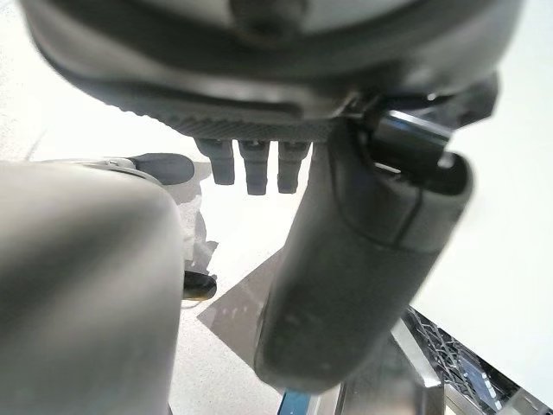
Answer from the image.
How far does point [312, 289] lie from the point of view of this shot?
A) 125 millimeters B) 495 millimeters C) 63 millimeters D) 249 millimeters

C

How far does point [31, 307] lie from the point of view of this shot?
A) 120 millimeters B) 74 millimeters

A

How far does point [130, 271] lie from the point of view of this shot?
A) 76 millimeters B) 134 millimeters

B

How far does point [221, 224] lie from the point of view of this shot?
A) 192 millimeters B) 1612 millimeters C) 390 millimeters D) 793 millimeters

D

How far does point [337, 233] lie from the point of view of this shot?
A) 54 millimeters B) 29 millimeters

A

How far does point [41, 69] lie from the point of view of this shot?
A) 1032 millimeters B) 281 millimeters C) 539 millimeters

C

